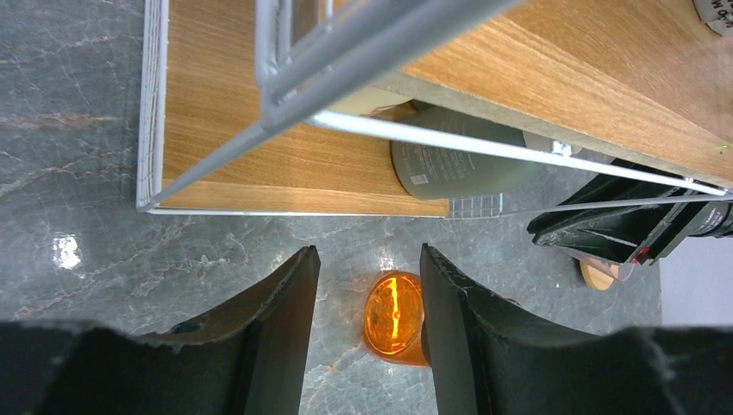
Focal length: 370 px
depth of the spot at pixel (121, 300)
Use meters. It's about 0.246 m away.
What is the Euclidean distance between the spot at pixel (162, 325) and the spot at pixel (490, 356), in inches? About 10.4 in, straight-line.
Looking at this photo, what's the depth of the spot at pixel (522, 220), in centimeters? 52.8 cm, roughly.
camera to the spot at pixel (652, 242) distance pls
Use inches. It's roughly 12.1 in from the lens.
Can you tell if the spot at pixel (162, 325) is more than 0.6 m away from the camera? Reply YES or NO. NO
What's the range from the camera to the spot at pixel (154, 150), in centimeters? The camera is 24.5 cm from the spot at pixel (154, 150).
